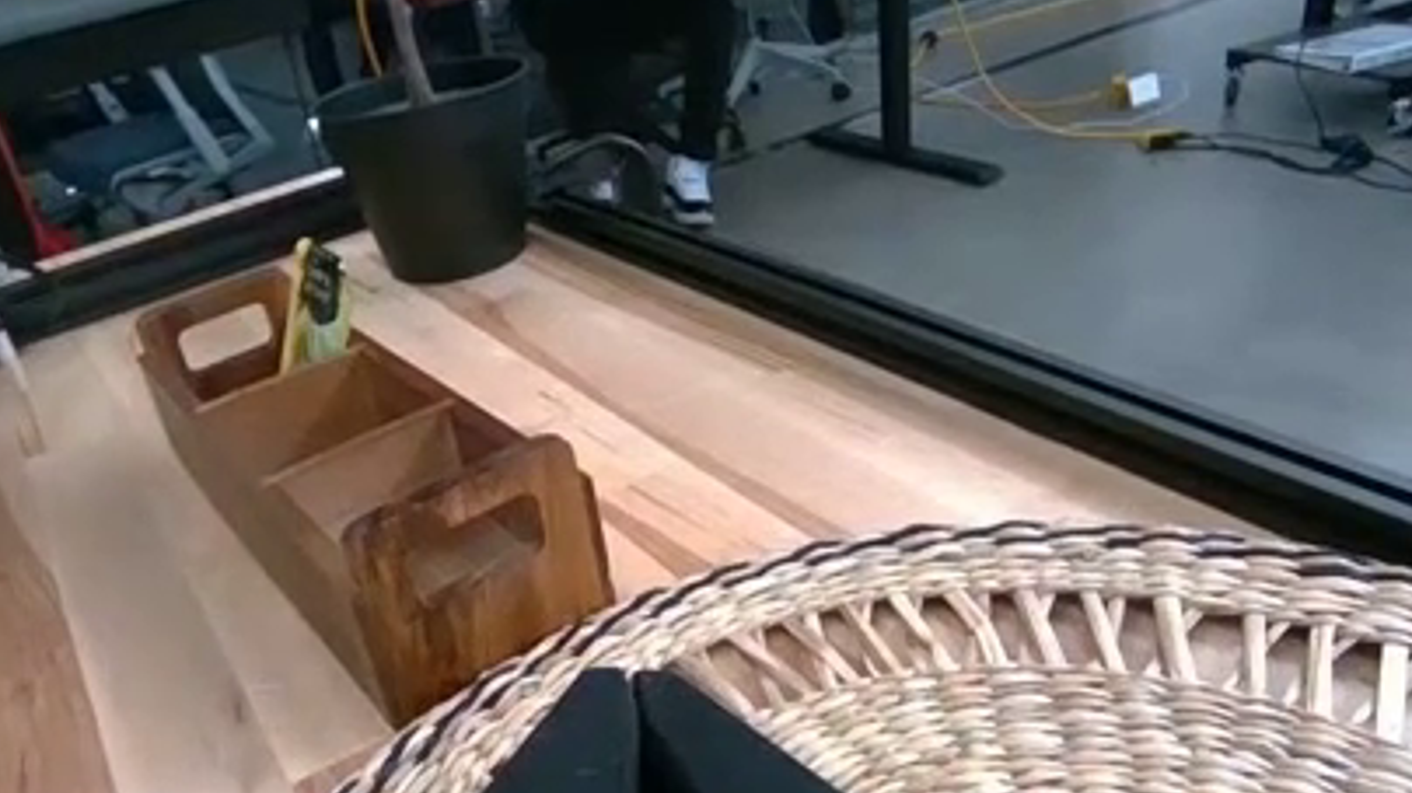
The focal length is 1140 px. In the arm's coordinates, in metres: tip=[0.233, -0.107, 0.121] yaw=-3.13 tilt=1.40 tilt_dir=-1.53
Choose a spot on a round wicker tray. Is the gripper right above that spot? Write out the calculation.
Round wicker tray: at (1151, 728)
Spot straight below the gripper: below the picture
Error right in the picture ~ 0.110 m
Error up in the picture ~ 0.120 m
Picture right, in the arm's axes = (cos(yaw), sin(yaw)) = (cos(-3.13), sin(-3.13)) = (-1.000, -0.012)
Picture up, in the arm's axes = (-sin(yaw), cos(yaw)) = (0.012, -1.000)
Move = error right * picture right + error up * picture up = 0.110 * (-1.000, -0.012) + 0.120 * (0.012, -1.000) = (-0.109, -0.121) m
Goal = tip + move = (0.233, -0.107) + (-0.109, -0.121) = (0.124, -0.228) m
Length of the move = sqrt((-0.109)**2 + (-0.121)**2) = 0.163 m
Lined up (within 0.02 m)? 0.163 >= 0.02, so no
